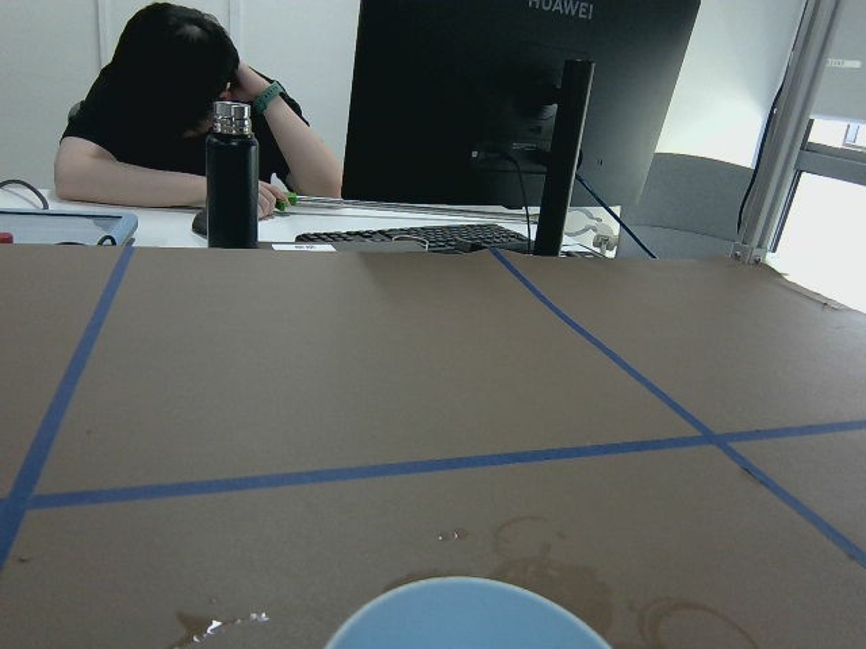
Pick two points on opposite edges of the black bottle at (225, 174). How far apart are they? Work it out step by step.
Actual size ≈ 6.9 cm
Opposite edges: (206, 174), (257, 174)
Size in the image = 257 − 206 = 51 px
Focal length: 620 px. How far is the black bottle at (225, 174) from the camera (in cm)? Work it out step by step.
Depth = focal length × actual size ÷ size in the image = 620 × 6.9 ÷ 51 = 83.9 cm
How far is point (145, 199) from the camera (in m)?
1.141
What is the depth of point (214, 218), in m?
0.885
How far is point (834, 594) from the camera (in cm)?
29.6
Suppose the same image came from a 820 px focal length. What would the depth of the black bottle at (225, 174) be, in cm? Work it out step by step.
Depth = focal length × actual size ÷ size in the image = 820 × 6.9 ÷ 51 = 110.9 cm
